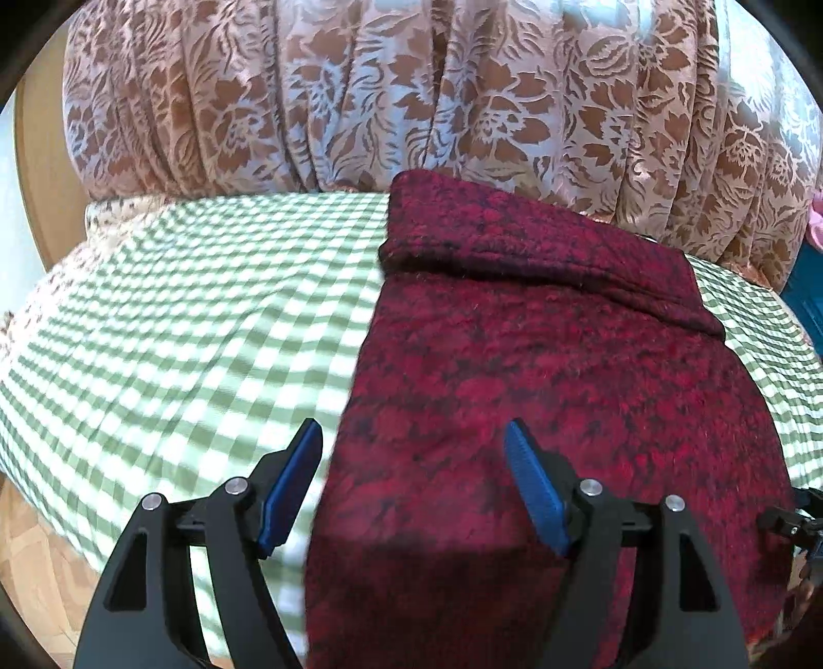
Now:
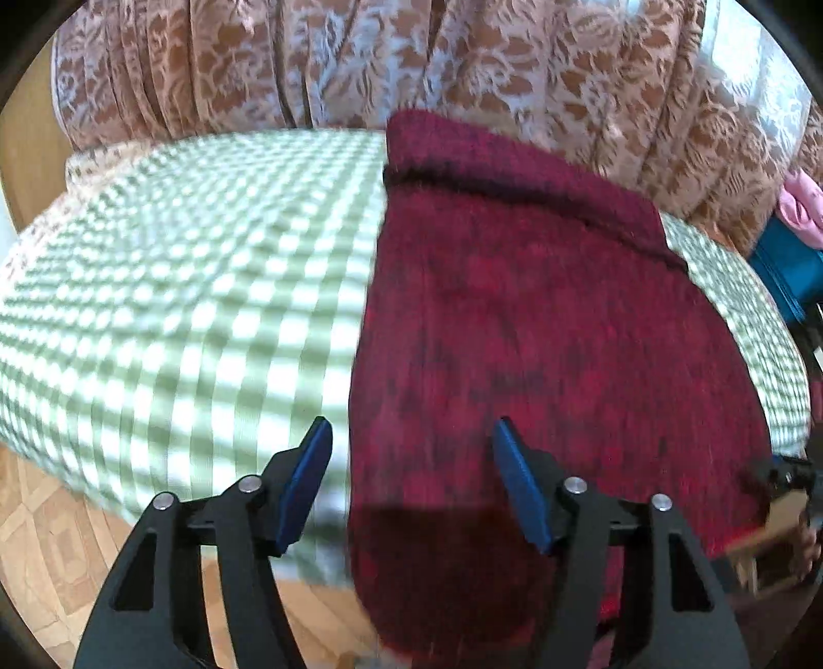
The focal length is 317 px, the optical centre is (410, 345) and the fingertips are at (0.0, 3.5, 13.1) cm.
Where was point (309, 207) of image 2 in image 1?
[307, 286]
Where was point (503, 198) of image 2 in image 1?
[514, 279]
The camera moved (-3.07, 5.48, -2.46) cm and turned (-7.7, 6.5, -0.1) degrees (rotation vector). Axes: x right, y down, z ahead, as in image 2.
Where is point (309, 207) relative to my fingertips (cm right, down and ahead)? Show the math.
Same point in image 1: (307, 286)
Lens distortion: too large to triangulate
Depth ≈ 25.0 cm
Right of the camera ≈ -8.9 cm
Down from the camera ≈ -12.1 cm
Offset = (right, down, depth) − fingertips = (-8.9, -12.1, 25.0) − (0.0, 3.5, 13.1) = (-8.9, -15.6, 11.9) cm
Between the fingers? no
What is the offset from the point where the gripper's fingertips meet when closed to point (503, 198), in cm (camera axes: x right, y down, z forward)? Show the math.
Same point in image 1: (514, 279)
Lens distortion: too large to triangulate
Depth ≈ 28.2 cm
Right of the camera ≈ 9.2 cm
Down from the camera ≈ -14.6 cm
Offset = (right, down, depth) − fingertips = (9.2, -14.6, 28.2) − (0.0, 3.5, 13.1) = (9.2, -18.1, 15.1) cm
Between the fingers? no
